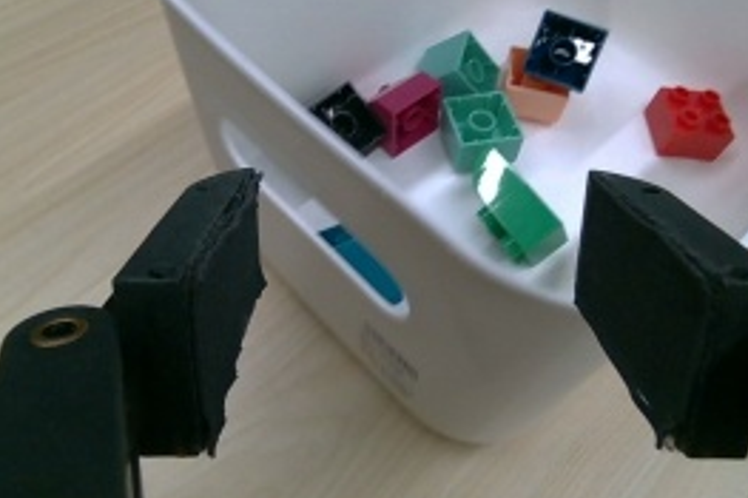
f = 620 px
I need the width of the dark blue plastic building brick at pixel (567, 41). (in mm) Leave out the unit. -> 31
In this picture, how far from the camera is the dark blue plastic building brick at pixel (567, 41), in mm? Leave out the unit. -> 297
